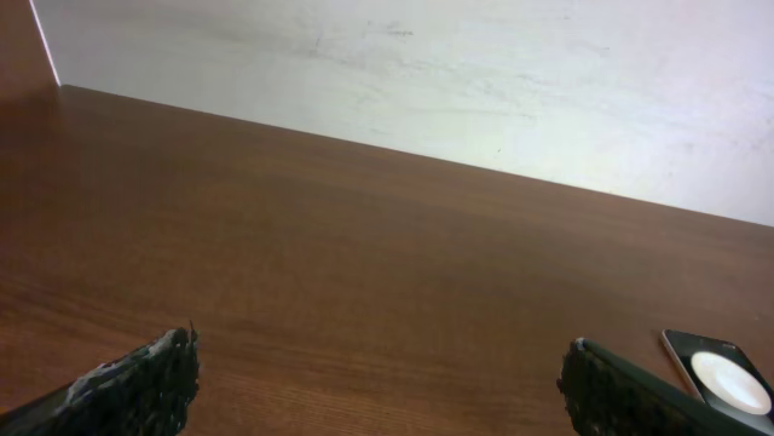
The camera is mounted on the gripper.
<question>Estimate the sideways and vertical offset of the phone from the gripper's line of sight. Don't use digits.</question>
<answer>Right two hundred eighty-two millimetres; down one hundred ninety-two millimetres</answer>
